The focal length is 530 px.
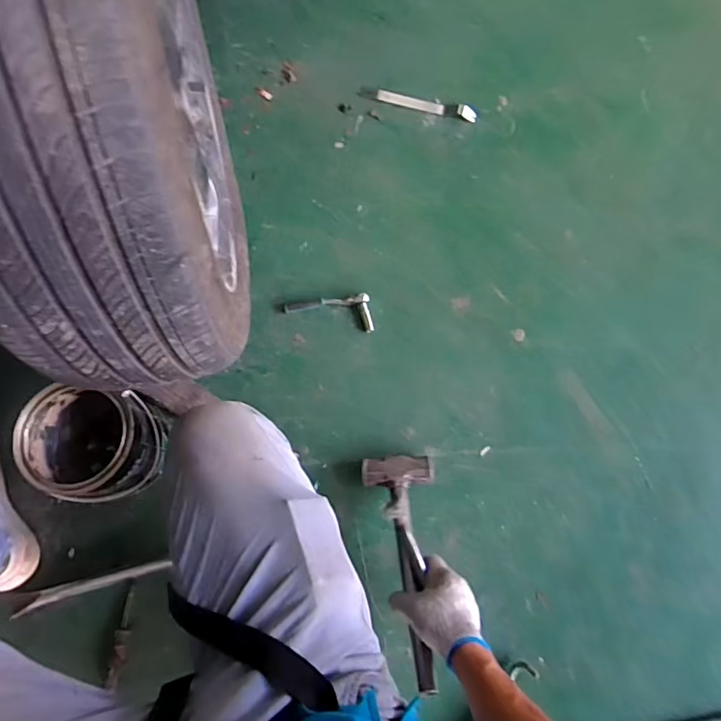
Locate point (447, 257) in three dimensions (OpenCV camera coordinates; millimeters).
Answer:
(156, -184, 945)

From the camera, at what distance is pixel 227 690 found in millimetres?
468

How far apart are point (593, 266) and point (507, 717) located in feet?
2.442

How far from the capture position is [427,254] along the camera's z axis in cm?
94.7

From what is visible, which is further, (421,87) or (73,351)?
(421,87)

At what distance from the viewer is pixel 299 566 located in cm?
52.4

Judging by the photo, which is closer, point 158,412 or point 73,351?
point 73,351

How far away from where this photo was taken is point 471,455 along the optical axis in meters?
0.860

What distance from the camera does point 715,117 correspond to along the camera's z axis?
1043 mm

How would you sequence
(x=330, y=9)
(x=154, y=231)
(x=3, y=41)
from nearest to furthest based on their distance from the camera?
(x=3, y=41) < (x=154, y=231) < (x=330, y=9)

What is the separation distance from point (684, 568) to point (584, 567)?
0.483 feet

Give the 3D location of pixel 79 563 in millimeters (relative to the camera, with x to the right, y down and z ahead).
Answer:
(-440, 318, 828)

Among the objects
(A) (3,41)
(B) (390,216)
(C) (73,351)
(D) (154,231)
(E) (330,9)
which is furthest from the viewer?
(E) (330,9)

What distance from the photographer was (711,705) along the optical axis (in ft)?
2.485

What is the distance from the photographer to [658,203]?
103.2 centimetres

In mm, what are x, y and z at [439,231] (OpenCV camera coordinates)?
(143, -235, 957)

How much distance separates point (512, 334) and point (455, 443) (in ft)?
0.707

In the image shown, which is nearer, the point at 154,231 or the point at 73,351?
the point at 154,231

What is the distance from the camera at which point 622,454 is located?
33.79 inches

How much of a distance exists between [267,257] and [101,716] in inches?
27.83

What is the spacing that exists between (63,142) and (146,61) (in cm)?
8.3

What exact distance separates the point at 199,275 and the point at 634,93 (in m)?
0.996

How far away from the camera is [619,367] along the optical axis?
920 millimetres
